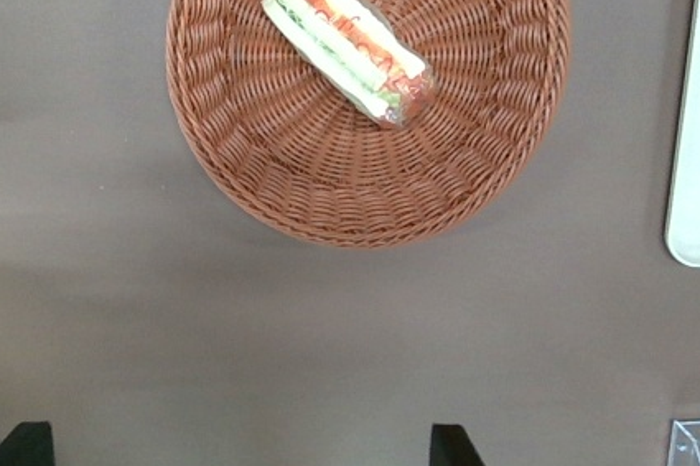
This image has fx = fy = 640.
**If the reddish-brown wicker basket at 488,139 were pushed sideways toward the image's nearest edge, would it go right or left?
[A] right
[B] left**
A

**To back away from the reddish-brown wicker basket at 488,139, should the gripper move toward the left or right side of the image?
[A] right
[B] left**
B

